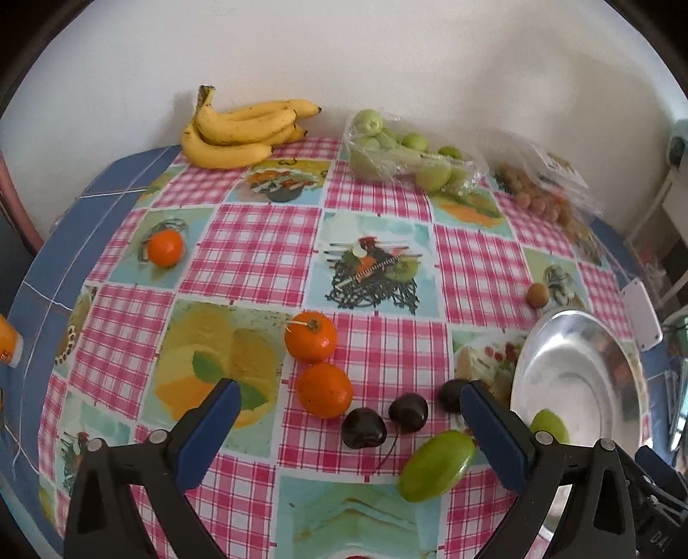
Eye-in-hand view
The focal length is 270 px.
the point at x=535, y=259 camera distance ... 27 centimetres
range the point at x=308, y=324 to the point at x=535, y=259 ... 29 centimetres
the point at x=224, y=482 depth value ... 14 centimetres
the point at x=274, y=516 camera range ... 13 centimetres
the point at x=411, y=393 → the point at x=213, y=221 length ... 27 centimetres
